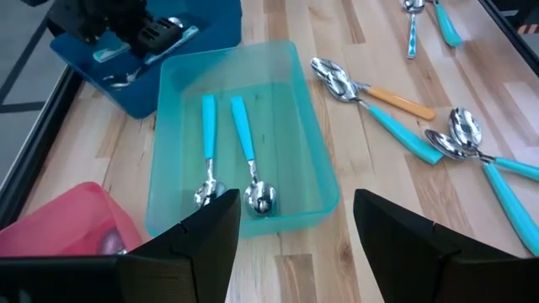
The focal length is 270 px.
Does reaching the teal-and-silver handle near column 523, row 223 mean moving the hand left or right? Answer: right
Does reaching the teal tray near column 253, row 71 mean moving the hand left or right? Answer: left
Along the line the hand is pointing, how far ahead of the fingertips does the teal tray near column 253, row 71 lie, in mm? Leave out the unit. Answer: 337
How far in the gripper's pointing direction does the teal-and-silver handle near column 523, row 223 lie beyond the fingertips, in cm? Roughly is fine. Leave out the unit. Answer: 15
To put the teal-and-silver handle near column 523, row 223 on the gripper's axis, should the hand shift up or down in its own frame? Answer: down
